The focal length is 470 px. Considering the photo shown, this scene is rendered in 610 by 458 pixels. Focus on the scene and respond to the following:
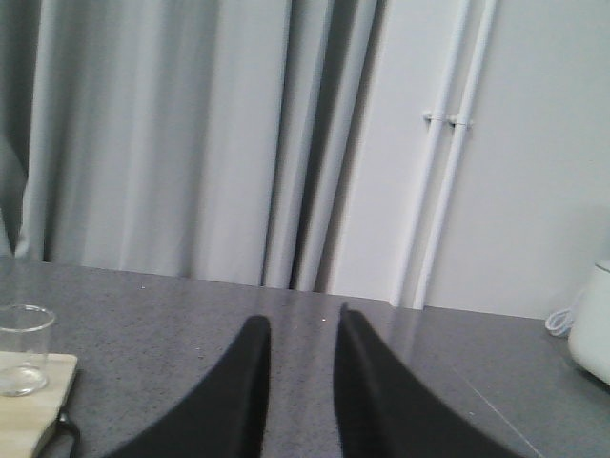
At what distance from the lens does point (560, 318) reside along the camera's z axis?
0.886 meters

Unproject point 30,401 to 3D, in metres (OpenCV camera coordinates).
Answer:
(-0.226, 0.148, 0.383)

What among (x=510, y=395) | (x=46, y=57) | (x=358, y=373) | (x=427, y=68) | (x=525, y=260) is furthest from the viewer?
(x=525, y=260)

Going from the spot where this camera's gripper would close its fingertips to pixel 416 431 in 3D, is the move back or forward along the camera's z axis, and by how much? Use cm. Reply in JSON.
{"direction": "back", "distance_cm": 4.9}

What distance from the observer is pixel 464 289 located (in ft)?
2.964

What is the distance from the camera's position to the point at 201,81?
740 millimetres

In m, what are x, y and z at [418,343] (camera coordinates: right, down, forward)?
(0.166, 0.187, 0.702)

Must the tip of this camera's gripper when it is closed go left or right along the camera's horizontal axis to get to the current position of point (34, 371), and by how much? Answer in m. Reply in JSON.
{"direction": "left", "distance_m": 0.231}

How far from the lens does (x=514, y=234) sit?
896mm

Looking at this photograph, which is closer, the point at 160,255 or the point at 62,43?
the point at 62,43

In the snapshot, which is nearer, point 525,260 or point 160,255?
point 160,255

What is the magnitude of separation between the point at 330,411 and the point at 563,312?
0.612m

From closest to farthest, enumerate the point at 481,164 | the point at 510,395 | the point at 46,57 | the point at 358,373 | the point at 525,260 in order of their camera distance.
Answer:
1. the point at 358,373
2. the point at 510,395
3. the point at 46,57
4. the point at 481,164
5. the point at 525,260

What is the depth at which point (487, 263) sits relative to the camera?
899 mm

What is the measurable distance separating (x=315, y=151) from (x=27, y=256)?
489mm

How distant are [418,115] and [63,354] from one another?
2.090 feet

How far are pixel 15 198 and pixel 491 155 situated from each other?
79.5 centimetres

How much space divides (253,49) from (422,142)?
329 millimetres

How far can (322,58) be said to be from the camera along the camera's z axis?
0.761 metres

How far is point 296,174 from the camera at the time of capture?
2.584 feet

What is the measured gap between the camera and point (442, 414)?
73 millimetres

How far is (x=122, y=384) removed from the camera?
0.463 meters

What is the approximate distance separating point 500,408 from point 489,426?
0.053 metres

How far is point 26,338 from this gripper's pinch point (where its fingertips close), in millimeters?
354

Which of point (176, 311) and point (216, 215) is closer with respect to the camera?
point (176, 311)

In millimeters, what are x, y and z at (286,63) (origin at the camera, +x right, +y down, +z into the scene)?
(-36, -253, 764)

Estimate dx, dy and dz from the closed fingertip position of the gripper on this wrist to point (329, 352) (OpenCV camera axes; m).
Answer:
(0.027, 0.144, 0.500)
